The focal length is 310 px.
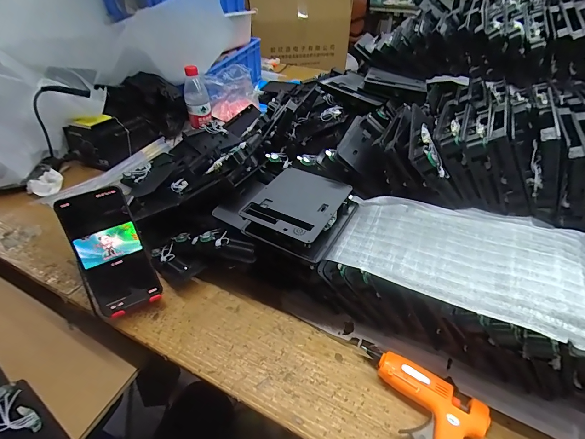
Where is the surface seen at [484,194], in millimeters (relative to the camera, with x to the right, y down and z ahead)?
(252, -33, 408)

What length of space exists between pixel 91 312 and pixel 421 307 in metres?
0.456

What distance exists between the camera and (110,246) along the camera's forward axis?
0.416 m

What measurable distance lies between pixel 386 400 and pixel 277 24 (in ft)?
6.530

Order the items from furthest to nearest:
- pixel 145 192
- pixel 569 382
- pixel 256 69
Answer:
pixel 256 69 > pixel 145 192 > pixel 569 382

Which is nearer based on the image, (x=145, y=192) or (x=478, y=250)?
(x=478, y=250)

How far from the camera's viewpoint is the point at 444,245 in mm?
359

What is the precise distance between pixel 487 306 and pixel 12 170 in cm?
89.1

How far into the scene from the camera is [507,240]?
0.340 m

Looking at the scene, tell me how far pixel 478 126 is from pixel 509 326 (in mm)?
260

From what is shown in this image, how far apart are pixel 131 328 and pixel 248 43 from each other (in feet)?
3.397

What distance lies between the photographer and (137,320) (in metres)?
0.439

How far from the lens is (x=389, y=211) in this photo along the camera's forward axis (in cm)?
42.0

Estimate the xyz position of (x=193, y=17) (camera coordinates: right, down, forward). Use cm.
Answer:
(-24.2, -49.3, 75.6)

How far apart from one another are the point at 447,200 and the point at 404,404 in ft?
0.870

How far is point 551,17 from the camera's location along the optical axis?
55.4cm

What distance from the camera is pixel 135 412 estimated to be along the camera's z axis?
3.556 feet

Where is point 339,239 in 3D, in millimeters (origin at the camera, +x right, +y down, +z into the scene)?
(62, 26, 410)

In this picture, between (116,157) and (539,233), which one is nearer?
(539,233)

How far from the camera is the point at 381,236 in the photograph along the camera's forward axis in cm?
39.4

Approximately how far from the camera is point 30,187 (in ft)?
2.175

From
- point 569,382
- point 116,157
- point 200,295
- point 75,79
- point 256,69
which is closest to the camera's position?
point 569,382

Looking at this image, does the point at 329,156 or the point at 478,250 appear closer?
the point at 478,250
